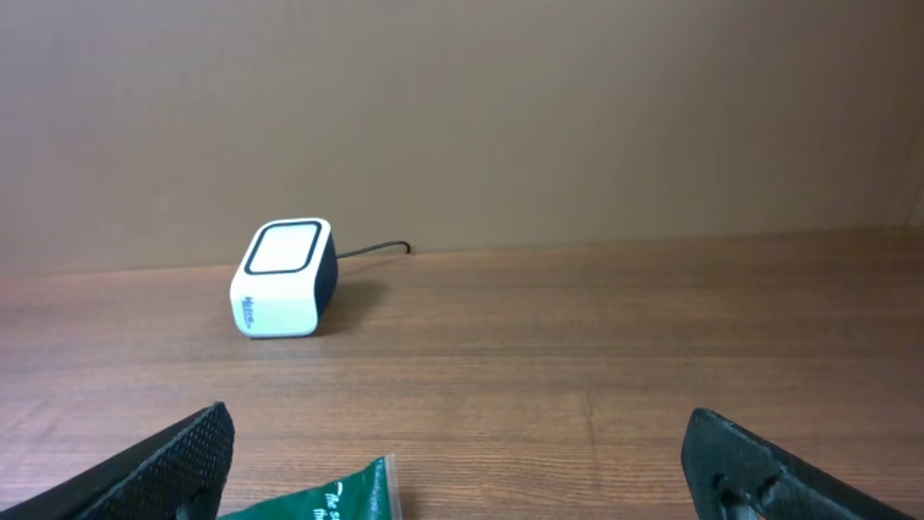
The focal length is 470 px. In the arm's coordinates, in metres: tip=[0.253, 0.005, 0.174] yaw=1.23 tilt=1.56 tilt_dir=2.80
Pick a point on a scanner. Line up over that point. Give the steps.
Scanner: pixel (285, 279)
Where the gripper would land: below the picture
Error right in the picture ≈ -0.185 m
Error up in the picture ≈ 0.343 m
Picture right, in the arm's axes = (cos(yaw), sin(yaw)) = (cos(1.23), sin(1.23)) = (0.334, 0.942)
Picture up, in the arm's axes = (-sin(yaw), cos(yaw)) = (-0.942, 0.334)
Move = error right · picture right + error up · picture up = -0.185 · (0.334, 0.942) + 0.343 · (-0.942, 0.334) = (-0.385, -0.060) m
New position = tip + move = (0.253, 0.005) + (-0.385, -0.060) = (-0.132, -0.055) m
Distance to move = √((-0.385)² + (-0.060)²) = 0.390 m
Already lined up (within 0.02 m)? 0.390 ≥ 0.02, so no
